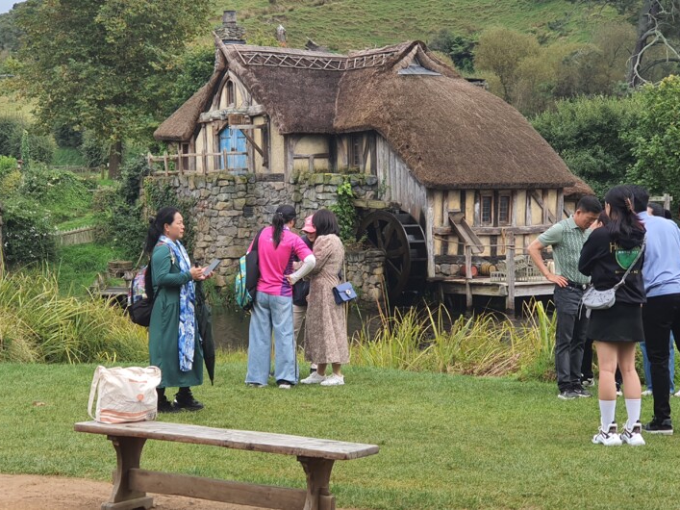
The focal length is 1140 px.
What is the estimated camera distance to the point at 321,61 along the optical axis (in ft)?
107

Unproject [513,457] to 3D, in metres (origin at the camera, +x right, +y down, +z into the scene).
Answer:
(1.23, 1.43, 8.11)

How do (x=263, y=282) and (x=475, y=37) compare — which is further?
(x=475, y=37)

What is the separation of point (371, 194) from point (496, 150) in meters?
3.50

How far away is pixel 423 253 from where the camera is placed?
93.2 ft

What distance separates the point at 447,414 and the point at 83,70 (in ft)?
113

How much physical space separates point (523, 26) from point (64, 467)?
63.8 m

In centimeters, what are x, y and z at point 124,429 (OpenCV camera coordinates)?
(-127, 103, 673)

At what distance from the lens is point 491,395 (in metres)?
11.1

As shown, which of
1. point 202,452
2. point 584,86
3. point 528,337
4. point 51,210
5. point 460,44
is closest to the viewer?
point 202,452

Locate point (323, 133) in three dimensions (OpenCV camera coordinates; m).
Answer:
(-0.46, -3.39, 31.81)

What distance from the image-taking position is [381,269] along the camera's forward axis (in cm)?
2910

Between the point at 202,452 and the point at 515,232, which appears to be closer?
the point at 202,452

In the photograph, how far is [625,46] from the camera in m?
54.4

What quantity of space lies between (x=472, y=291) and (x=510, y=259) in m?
1.77

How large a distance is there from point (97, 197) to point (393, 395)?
32896 mm

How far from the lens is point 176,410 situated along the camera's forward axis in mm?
10010

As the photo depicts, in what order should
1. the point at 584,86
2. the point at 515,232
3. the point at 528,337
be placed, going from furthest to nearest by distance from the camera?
the point at 584,86 > the point at 515,232 > the point at 528,337

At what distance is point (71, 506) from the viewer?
6948 mm

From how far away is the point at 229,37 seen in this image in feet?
123

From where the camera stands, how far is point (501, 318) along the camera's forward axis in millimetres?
26342

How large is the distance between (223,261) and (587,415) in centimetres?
2409

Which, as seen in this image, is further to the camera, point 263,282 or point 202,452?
point 263,282
